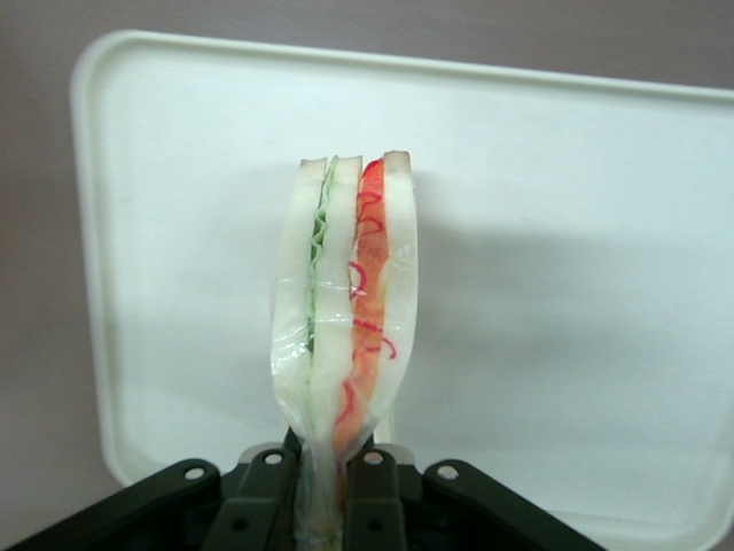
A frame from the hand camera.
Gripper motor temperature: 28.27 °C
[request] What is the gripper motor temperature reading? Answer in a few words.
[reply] 28.27 °C
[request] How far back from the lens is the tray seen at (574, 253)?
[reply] 232 mm
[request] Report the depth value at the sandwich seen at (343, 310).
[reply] 132 mm
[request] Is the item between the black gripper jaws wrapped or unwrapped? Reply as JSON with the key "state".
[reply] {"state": "wrapped"}
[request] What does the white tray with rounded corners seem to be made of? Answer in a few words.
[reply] Smooth plastic
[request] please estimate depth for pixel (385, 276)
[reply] 135 mm
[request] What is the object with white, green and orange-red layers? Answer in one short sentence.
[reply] It is a sandwich.
